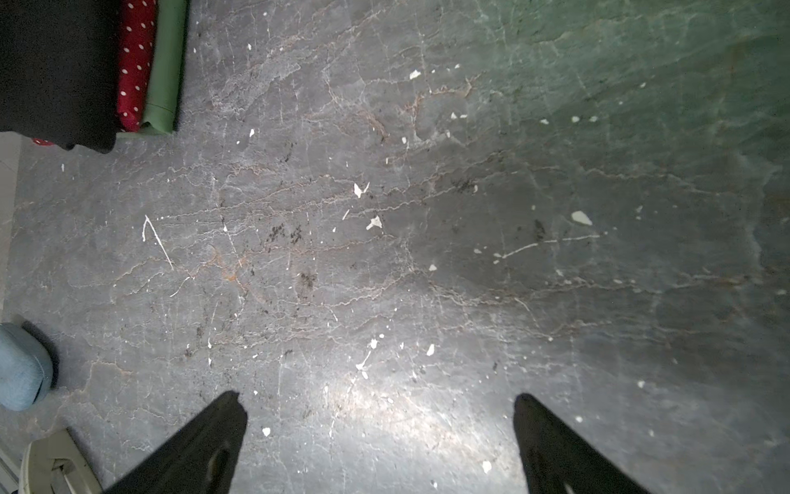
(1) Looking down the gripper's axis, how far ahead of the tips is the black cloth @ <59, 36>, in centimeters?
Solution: Around 18.7 centimeters to go.
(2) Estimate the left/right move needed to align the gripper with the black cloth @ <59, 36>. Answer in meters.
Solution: For the black cloth @ <59, 36>: 0.244 meters to the left.
